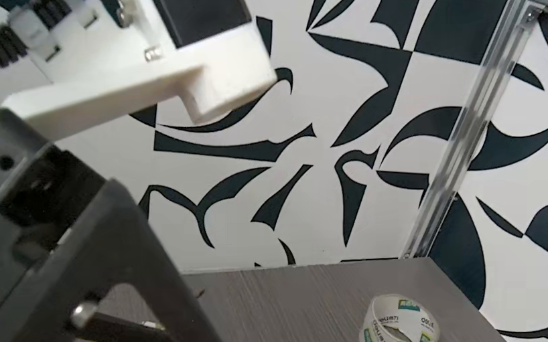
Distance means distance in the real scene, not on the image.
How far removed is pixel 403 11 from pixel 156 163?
0.362 m

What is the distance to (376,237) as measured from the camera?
2.516 feet

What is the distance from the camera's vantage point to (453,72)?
0.667 m

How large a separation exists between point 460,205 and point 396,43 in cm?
28.0

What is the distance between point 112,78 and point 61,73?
0.96 inches

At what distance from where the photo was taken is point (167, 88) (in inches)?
6.34

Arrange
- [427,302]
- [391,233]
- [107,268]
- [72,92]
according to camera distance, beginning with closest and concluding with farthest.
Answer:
[107,268]
[72,92]
[427,302]
[391,233]

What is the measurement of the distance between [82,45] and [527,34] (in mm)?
652

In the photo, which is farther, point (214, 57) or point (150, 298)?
point (214, 57)

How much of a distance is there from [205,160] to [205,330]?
0.495 metres

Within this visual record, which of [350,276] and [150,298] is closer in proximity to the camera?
[150,298]

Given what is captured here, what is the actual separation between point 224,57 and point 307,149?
48.7cm

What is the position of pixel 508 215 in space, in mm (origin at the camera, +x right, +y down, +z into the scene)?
(352, 65, 646)

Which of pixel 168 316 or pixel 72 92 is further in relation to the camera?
pixel 72 92

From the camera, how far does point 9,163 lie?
0.114 meters

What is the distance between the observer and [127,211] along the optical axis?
0.329 ft

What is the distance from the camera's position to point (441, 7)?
614 millimetres

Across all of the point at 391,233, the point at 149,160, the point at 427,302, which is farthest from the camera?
the point at 391,233

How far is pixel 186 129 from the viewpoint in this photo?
57.7cm

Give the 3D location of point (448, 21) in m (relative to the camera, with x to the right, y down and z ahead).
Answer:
(0.237, -0.184, 0.626)

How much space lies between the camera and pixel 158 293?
0.349 ft

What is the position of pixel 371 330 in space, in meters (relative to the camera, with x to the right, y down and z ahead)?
(0.115, 0.178, 0.501)

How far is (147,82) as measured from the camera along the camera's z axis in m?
0.151
